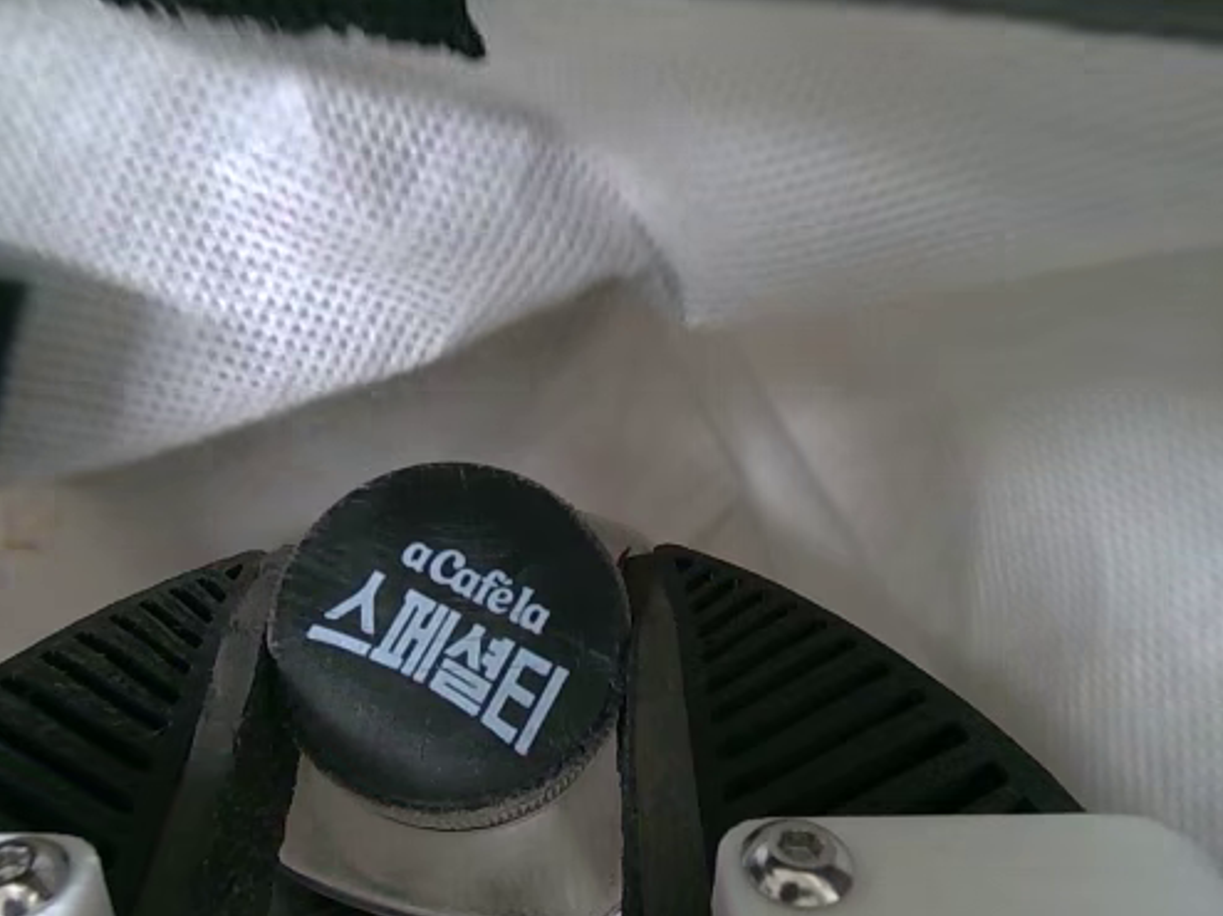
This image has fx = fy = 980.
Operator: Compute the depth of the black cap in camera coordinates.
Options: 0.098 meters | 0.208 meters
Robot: 0.098 meters
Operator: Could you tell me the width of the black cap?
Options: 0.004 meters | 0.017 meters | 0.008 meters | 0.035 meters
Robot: 0.035 meters
